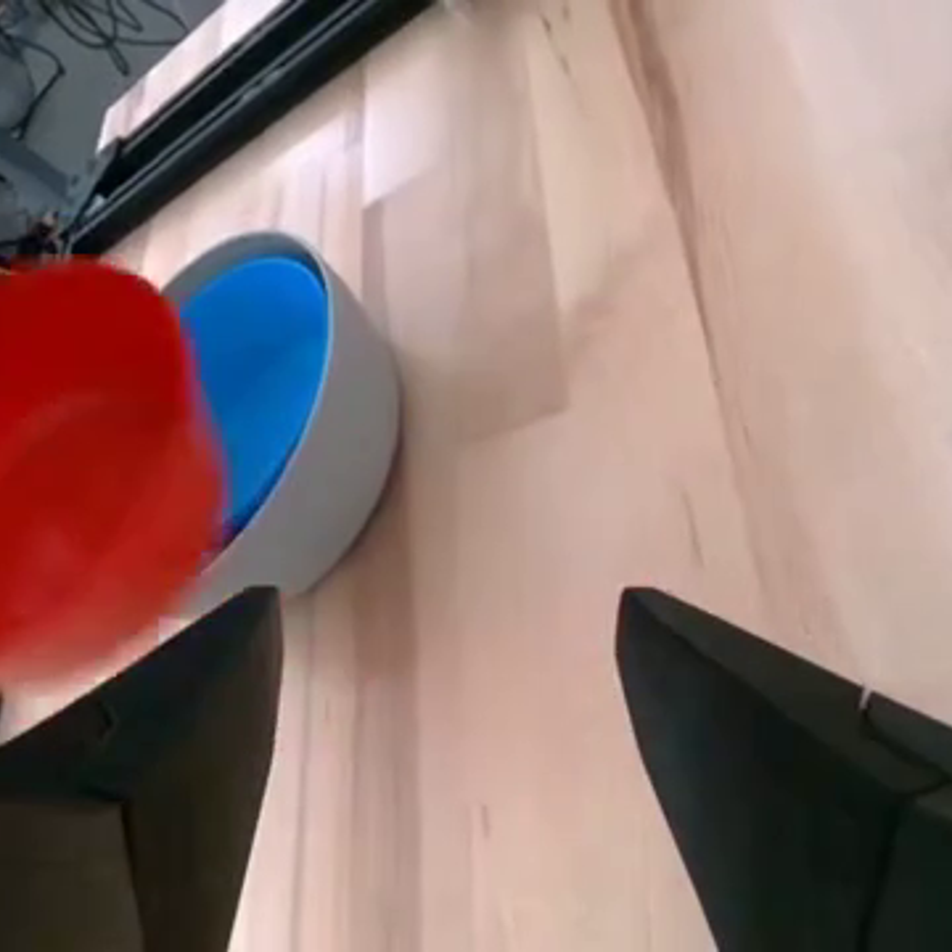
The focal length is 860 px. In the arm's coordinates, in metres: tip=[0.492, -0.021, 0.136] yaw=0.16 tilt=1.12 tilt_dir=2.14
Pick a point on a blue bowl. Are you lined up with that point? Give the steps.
Blue bowl: at (244, 371)
Going straight down, the gripper lands at: (799, 839)
Gap right in the picture: about -0.161 m
Gap up in the picture: about 0.207 m
Picture right, in the arm's axes = (cos(yaw), sin(yaw)) = (cos(0.16), sin(0.16)) = (0.987, 0.159)
Picture up, in the arm's axes = (-sin(yaw), cos(yaw)) = (-0.159, 0.987)
Move = gap right * picture right + gap up * picture up = -0.161 * (0.987, 0.159) + 0.207 * (-0.159, 0.987) = (-0.192, 0.179) m
Goal = tip + move = (0.492, -0.021) + (-0.192, 0.179) = (0.300, 0.158) m
Length of the move = sqrt((-0.192)^2 + 0.179^2) = 0.262 m
Lined up (within 0.02 m)? 0.262 >= 0.02, so no
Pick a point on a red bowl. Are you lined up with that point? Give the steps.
Red bowl: at (1, 477)
Going straight down, the gripper lands at: (799, 839)
Gap right in the picture: about -0.161 m
Gap up in the picture: about 0.101 m
Picture right, in the arm's axes = (cos(yaw), sin(yaw)) = (cos(0.16), sin(0.16)) = (0.987, 0.159)
Picture up, in the arm's axes = (-sin(yaw), cos(yaw)) = (-0.159, 0.987)
Move = gap right * picture right + gap up * picture up = -0.161 * (0.987, 0.159) + 0.101 * (-0.159, 0.987) = (-0.175, 0.074) m
Goal = tip + move = (0.492, -0.021) + (-0.175, 0.074) = (0.317, 0.053) m
Length of the move = sqrt((-0.175)^2 + 0.074^2) = 0.190 m
Lined up (within 0.02 m)? 0.190 >= 0.02, so no
